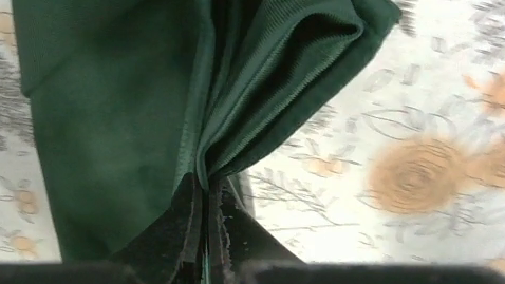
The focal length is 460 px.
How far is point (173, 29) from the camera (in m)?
0.15
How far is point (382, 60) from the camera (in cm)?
18.5
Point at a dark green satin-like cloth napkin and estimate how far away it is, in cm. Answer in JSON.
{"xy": [200, 24], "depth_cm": 14.4}
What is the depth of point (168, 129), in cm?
17.0
